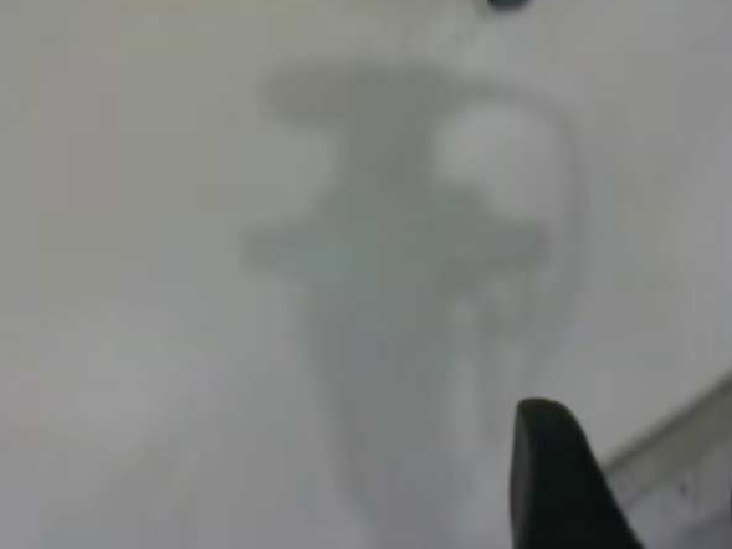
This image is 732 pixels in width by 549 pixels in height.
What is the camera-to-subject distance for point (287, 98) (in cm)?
41.0

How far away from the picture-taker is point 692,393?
443mm

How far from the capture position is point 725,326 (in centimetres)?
43.2

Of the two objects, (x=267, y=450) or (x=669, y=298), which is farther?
(x=267, y=450)

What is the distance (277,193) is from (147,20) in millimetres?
111

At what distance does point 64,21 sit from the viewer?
15.89 inches

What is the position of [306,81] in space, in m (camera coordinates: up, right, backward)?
(0.103, -0.032, -0.408)

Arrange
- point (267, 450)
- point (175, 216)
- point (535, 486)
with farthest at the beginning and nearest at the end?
1. point (267, 450)
2. point (175, 216)
3. point (535, 486)

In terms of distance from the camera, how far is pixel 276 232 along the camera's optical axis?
1.404 ft

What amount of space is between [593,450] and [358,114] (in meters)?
0.239

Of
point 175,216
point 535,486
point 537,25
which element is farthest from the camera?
point 175,216

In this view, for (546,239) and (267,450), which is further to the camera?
(267,450)

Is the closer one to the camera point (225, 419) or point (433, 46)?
point (433, 46)

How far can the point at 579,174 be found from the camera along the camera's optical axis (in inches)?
16.33

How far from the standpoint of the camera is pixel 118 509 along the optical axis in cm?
47.3

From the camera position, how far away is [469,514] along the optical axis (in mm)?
467

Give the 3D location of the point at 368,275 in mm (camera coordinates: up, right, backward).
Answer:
(0, 1, -432)

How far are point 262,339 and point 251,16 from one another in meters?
0.178

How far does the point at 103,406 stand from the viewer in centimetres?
45.6

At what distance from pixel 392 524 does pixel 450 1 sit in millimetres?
306

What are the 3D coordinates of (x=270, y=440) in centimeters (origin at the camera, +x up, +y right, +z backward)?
(-10.0, -5.8, -45.9)

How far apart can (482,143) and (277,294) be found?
0.468ft

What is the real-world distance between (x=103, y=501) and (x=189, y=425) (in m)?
0.075
